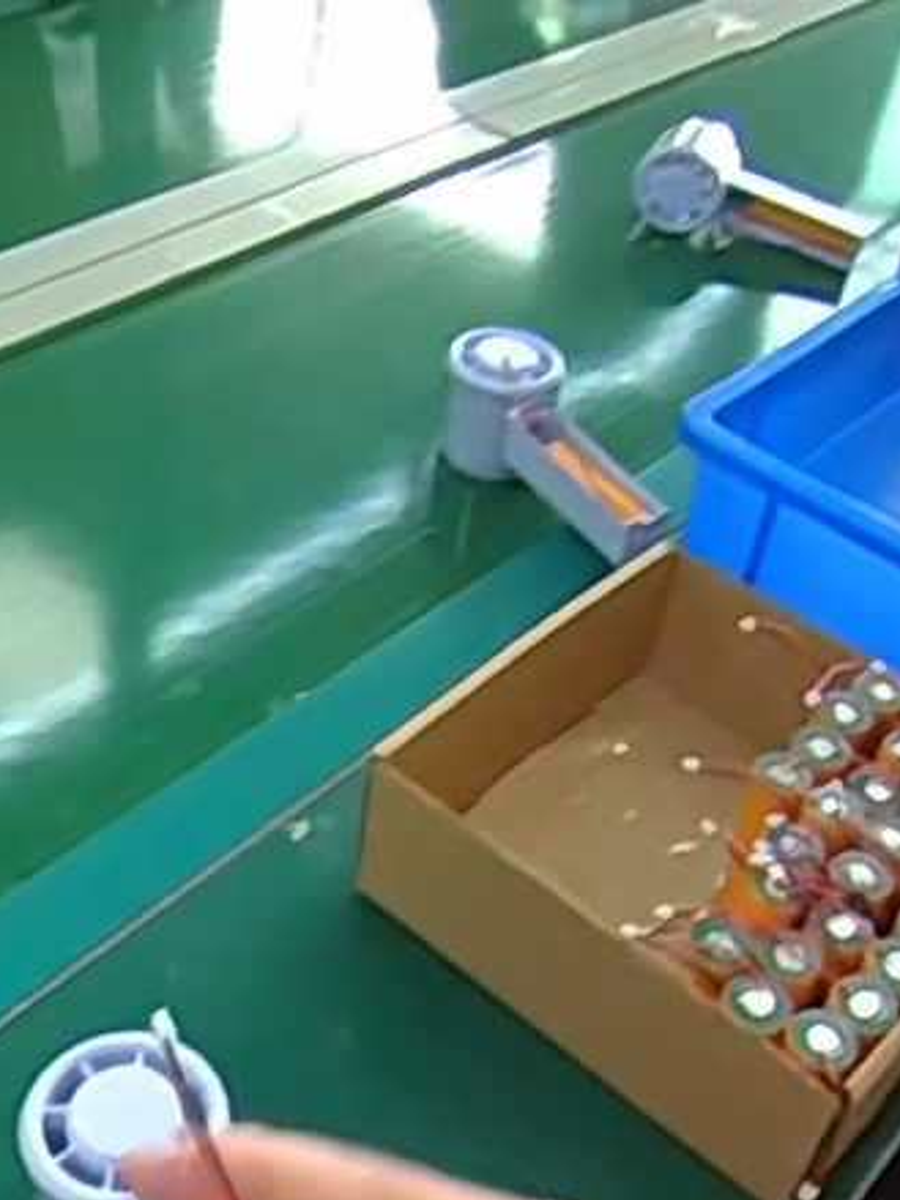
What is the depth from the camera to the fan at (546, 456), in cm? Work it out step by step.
Edges: (456, 335), (617, 566)
True size across the line of sight: about 13.8 cm
Size in pixels = sqrt((617 - 456)^2 + (566 - 335)^2) = 282 px
Focal length: about 1650 px
Depth = focal length * true size / size in pixels = 1650 * 13.8 / 282 = 80.7 cm
